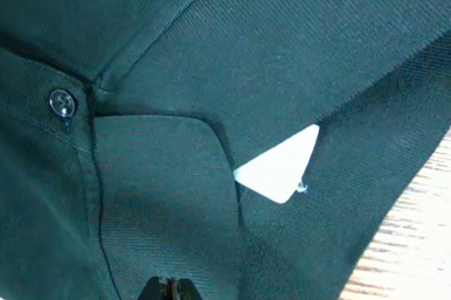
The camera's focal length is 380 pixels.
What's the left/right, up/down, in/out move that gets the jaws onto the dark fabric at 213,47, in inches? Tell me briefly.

Go 0.7 inches right, 1.8 inches up and 3.6 inches forward.

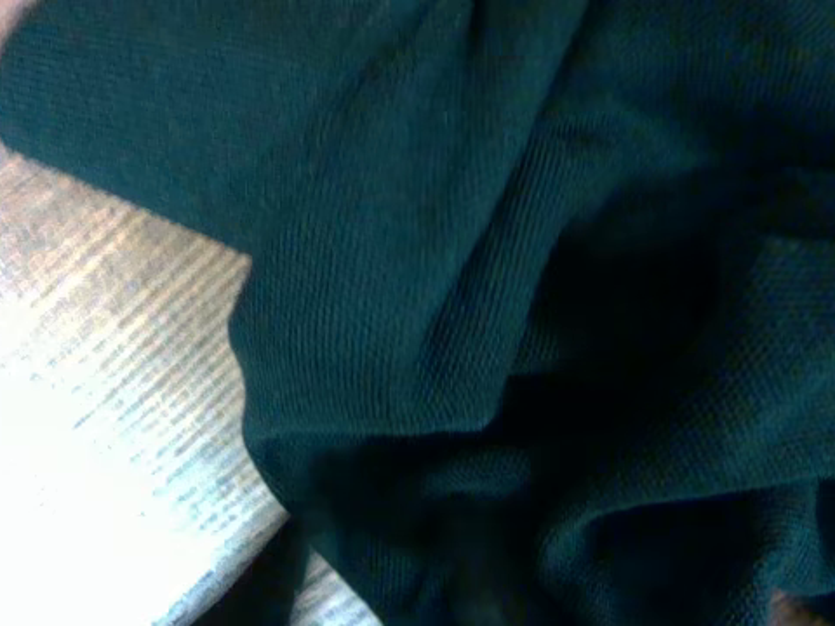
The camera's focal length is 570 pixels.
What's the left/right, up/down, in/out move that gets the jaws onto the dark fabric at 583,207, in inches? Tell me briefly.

Go 1.3 inches right, 1.9 inches up and 0.7 inches forward.

